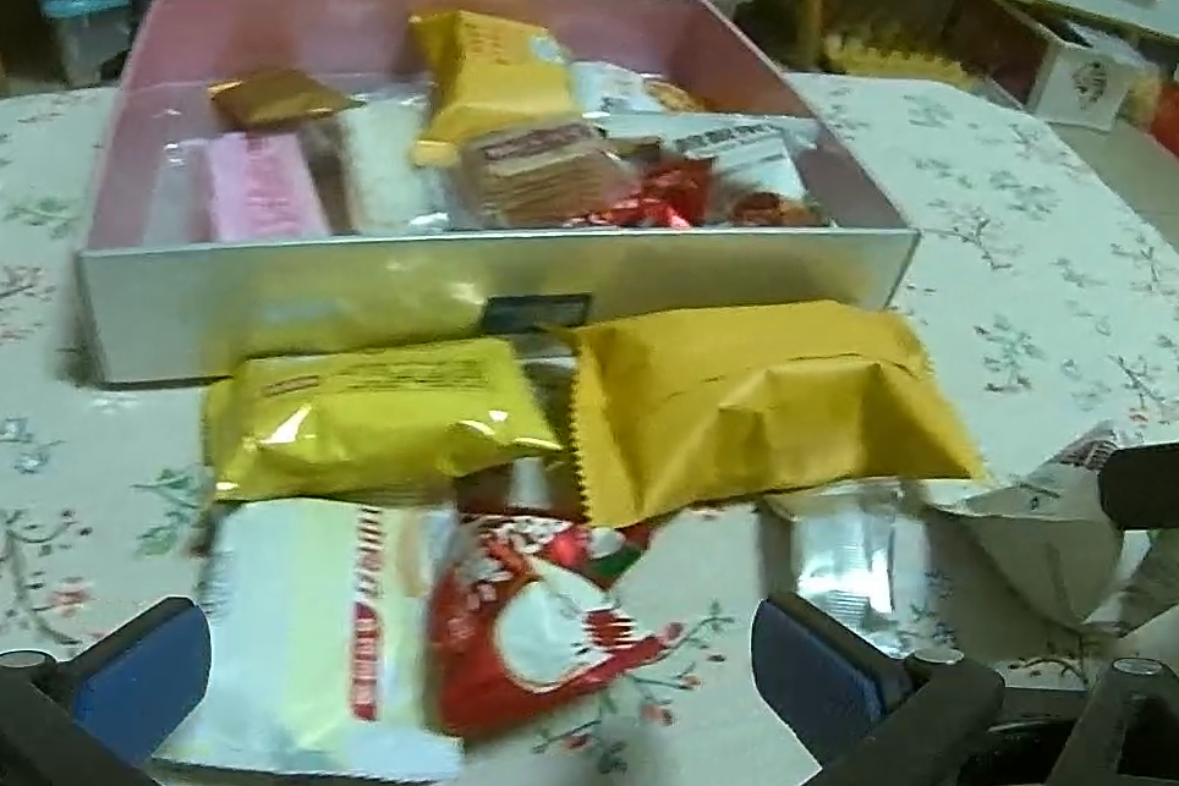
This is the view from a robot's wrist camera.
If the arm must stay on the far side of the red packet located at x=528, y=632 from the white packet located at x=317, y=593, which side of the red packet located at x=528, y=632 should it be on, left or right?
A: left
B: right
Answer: B
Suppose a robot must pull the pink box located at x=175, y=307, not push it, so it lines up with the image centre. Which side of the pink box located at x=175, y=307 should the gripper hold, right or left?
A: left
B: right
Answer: B
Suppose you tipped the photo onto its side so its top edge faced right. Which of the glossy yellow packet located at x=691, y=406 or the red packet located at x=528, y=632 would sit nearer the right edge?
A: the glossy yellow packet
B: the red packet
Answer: A
